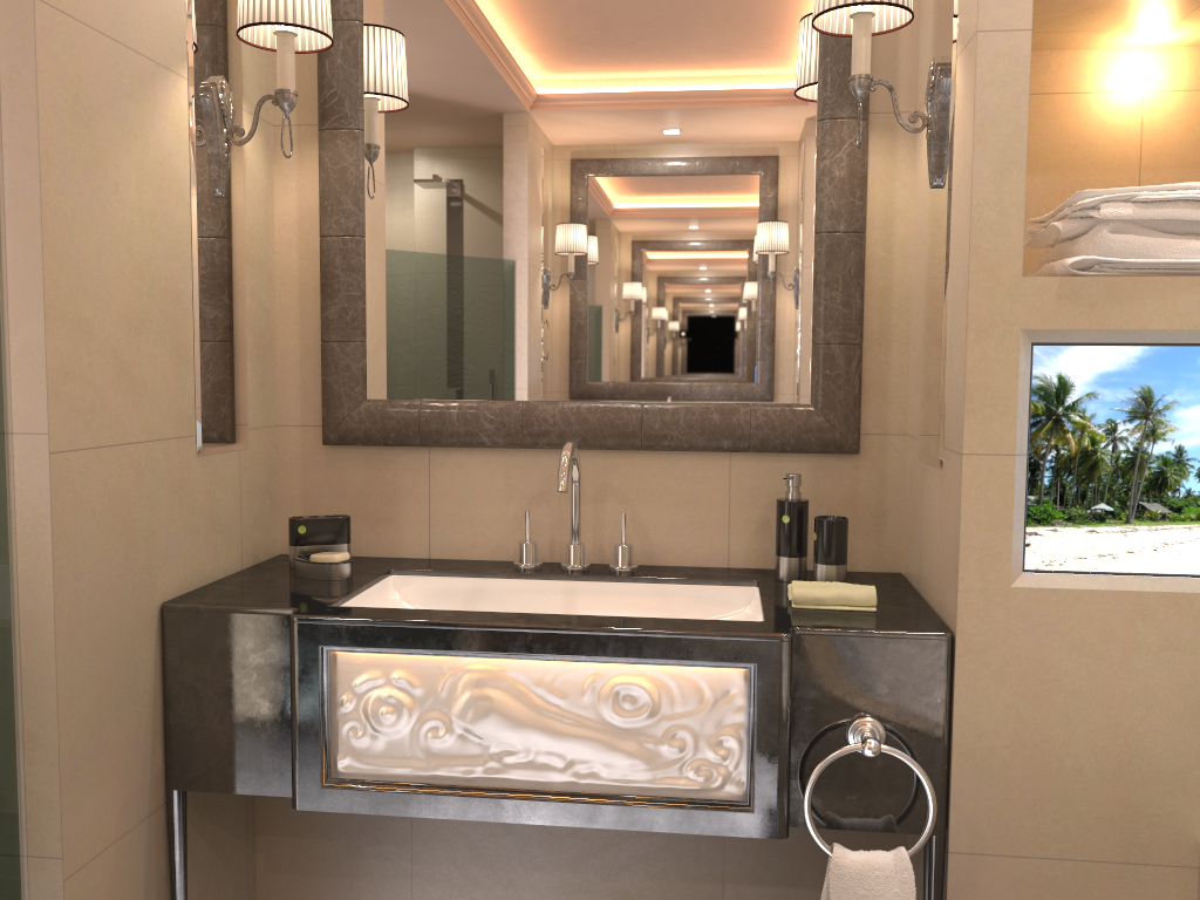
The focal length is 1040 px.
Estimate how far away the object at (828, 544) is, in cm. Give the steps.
Edge pixels: (831, 515), (829, 581)
Real span ≈ 12.5 cm
Apparent span = √((831 - 829)² + (581 - 515)²) = 66 px
Depth = focal length × real span / apparent span = 1040 × 12.5 / 66 = 197.0 cm
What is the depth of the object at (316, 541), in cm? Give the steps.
Edge pixels: (319, 515), (319, 577)
Real span ≈ 12.8 cm
Apparent span = 577 - 515 = 62 px
Depth = focal length × real span / apparent span = 1040 × 12.8 / 62 = 214.7 cm
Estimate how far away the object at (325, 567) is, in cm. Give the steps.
Edge pixels: (294, 566), (351, 566)
Real span ≈ 11.3 cm
Apparent span = 351 - 294 = 57 px
Depth = focal length × real span / apparent span = 1040 × 11.3 / 57 = 206.2 cm
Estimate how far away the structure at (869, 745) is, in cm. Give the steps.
Edge pixels: (859, 715), (911, 858)
Real span ≈ 24.0 cm
Apparent span = √((911 - 859)² + (858 - 715)²) = 152 px
Depth = focal length × real span / apparent span = 1040 × 24.0 / 152 = 164.2 cm
